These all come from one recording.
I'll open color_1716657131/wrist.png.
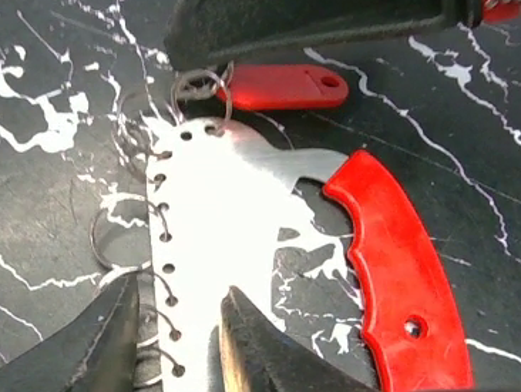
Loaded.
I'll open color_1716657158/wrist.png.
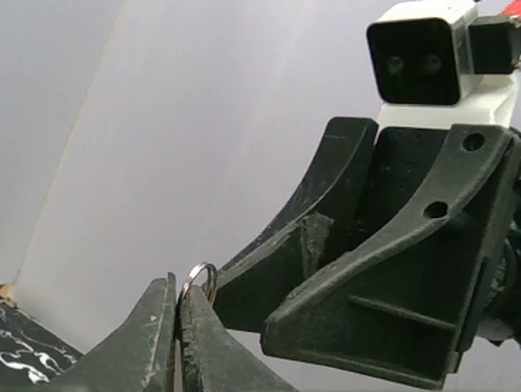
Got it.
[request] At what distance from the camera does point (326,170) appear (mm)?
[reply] 244
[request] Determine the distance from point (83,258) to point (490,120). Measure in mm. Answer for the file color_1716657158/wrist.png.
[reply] 647
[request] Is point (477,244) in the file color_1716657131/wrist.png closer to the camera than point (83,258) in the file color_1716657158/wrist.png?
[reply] yes
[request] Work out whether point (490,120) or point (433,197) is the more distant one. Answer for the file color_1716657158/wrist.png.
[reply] point (490,120)
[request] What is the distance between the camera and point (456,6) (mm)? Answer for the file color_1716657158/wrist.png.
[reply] 250
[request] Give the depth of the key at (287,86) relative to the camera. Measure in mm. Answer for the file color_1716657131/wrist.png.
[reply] 192
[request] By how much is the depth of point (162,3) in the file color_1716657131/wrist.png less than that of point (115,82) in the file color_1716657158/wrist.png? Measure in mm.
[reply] 550
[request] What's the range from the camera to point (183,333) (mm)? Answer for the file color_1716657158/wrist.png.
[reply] 105
